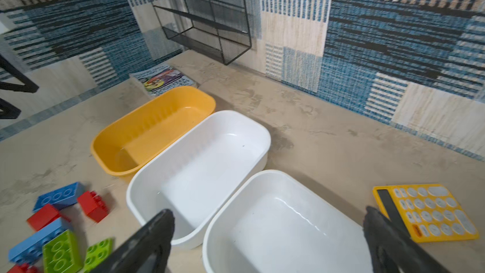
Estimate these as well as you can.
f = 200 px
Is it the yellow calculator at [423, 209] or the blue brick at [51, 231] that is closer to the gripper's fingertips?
The yellow calculator.

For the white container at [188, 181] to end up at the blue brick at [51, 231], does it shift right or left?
Left.

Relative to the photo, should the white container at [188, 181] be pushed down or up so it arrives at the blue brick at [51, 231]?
Down.

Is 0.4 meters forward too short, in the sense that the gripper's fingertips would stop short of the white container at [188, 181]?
No.

